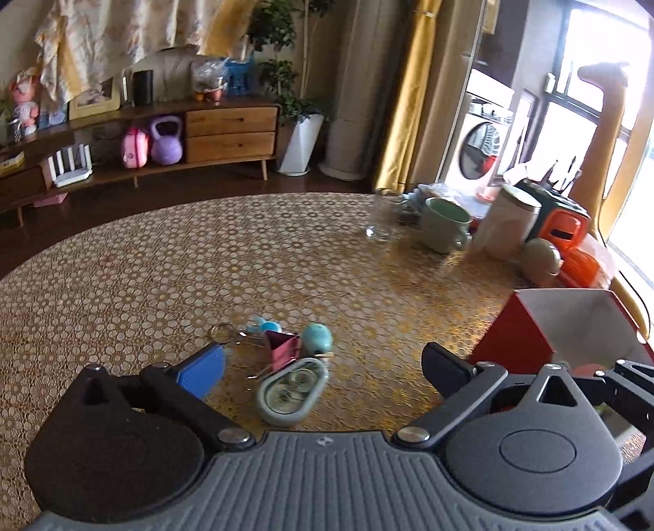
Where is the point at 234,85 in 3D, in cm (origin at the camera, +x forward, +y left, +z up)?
(151.4, 52.8, 109.8)

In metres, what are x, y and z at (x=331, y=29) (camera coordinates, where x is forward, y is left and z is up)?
(1.394, -0.044, 1.435)

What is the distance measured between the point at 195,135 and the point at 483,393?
163.5 centimetres

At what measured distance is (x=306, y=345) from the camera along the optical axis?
30.9 cm

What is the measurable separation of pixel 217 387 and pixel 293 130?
159.9 centimetres

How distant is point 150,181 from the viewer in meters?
1.52

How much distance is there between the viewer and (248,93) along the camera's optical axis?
1582 mm

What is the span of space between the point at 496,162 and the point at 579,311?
2239 millimetres

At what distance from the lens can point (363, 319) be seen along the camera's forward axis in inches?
14.72

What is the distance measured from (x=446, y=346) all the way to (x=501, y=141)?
2271 mm

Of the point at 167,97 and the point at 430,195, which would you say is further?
the point at 167,97

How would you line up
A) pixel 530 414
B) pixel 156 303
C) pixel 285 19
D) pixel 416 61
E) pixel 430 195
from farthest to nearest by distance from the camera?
pixel 416 61
pixel 285 19
pixel 430 195
pixel 156 303
pixel 530 414

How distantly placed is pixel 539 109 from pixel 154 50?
305.5 cm

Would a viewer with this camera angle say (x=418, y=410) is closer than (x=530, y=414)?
No

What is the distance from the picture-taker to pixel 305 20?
4.250 feet

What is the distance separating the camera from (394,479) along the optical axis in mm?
47

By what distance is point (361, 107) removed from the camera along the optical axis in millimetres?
1604

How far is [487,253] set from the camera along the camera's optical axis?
550mm

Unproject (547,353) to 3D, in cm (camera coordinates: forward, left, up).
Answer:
(22.7, -21.3, -7.8)

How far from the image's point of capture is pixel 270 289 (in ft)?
1.27

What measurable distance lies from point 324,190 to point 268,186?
0.33m

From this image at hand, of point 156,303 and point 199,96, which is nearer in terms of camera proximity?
point 156,303

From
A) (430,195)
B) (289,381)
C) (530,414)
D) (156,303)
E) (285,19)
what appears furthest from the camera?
(285,19)
